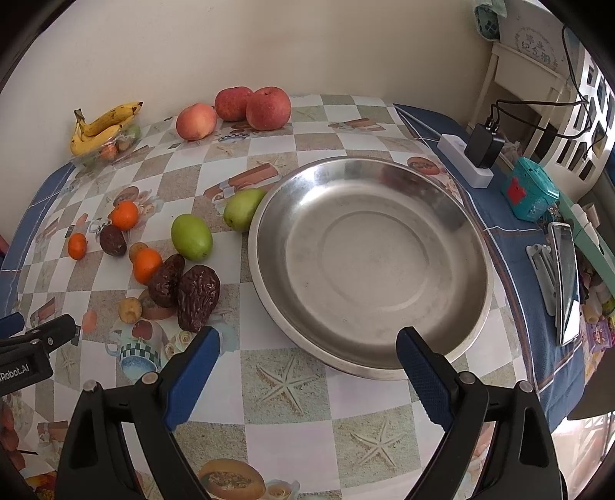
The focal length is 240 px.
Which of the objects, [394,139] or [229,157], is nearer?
[229,157]

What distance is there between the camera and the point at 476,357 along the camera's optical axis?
16.7 cm

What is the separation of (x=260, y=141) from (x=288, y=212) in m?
0.163

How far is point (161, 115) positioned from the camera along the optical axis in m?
0.392

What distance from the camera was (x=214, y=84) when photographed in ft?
1.198

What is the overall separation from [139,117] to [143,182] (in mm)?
289

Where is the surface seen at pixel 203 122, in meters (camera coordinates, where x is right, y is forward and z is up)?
(-0.167, 0.306, 0.230)

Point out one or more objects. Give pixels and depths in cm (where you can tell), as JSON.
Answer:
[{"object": "phone", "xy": [567, 276]}, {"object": "empty steel plate", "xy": [368, 266], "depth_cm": 21.6}, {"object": "teal box", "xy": [530, 193]}, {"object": "charger", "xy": [471, 157], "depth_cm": 27.5}]

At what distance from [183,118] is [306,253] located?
1.021ft

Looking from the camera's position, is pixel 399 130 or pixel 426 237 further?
pixel 399 130

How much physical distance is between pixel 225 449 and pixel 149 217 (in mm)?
269

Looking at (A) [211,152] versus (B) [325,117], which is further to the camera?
(B) [325,117]

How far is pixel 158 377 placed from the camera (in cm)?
6.7

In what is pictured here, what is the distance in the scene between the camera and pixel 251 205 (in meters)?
0.210

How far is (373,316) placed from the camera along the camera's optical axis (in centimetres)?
19.2

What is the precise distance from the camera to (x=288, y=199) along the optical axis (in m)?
0.230

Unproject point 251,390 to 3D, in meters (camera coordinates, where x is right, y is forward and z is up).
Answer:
(-0.042, 0.159, -0.097)

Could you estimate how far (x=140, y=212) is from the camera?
0.253m
